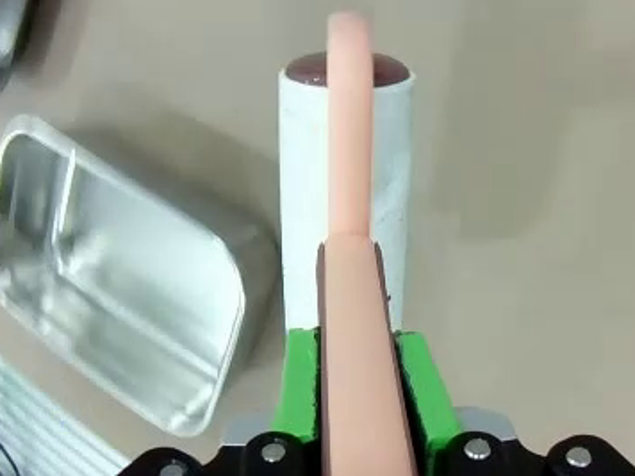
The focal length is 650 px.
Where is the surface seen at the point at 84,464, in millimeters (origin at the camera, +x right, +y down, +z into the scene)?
(-294, 283, 740)

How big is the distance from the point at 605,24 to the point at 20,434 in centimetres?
83.5

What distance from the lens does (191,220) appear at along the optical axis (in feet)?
1.024

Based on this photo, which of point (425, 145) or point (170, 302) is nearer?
point (425, 145)

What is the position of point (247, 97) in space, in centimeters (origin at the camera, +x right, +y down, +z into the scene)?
(-3.8, -7.4, 33.6)

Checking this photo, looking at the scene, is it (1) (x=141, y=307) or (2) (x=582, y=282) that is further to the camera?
(1) (x=141, y=307)

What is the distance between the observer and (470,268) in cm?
31.3

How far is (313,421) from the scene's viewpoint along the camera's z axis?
4.61 inches

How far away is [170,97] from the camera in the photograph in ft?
1.171

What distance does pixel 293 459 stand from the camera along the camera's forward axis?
104 millimetres

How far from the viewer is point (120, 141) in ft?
1.247

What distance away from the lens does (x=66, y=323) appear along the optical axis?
0.393 meters

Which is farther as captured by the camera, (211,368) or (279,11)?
(211,368)

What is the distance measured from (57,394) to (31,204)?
0.570 ft

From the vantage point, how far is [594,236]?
28.2 cm

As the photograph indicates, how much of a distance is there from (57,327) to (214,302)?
10.6 centimetres

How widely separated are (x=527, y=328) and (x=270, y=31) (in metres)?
0.200
